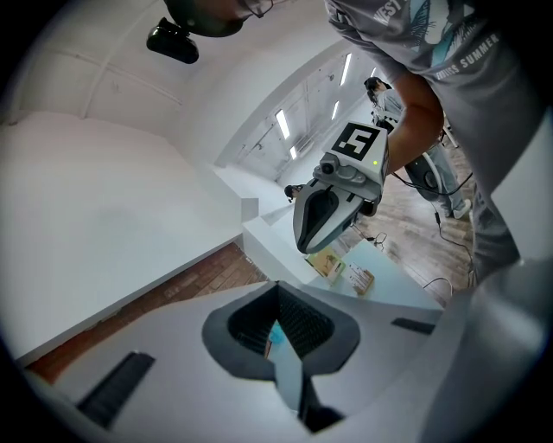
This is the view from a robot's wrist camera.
How far does the point at 170,156 lie from the point of view of this shot? I need it in inches. 42.2
checking depth order, the point at 316,136 or the point at 280,316 nearer the camera? point at 280,316
What's the z-distance of the point at 384,173 from the camera? I need it in inches. 5.6
Between the point at 197,196 and the point at 328,172, what's closest to the camera? point at 328,172
how far away is the point at 368,221 from the camera in this shot
I need it in inches. 90.4
Measure the straight-line distance from the point at 384,173 to the point at 368,221. I need it in inches. 108.0
